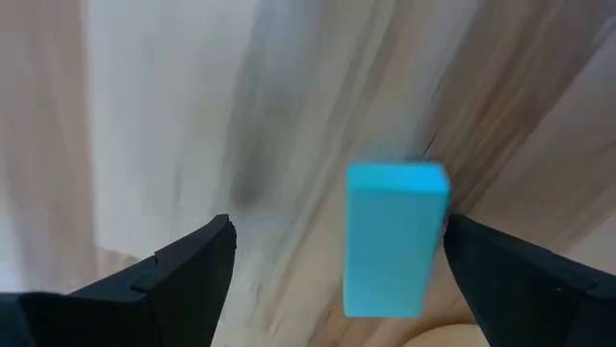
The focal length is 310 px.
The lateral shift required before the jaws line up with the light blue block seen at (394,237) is 0.016 m right.
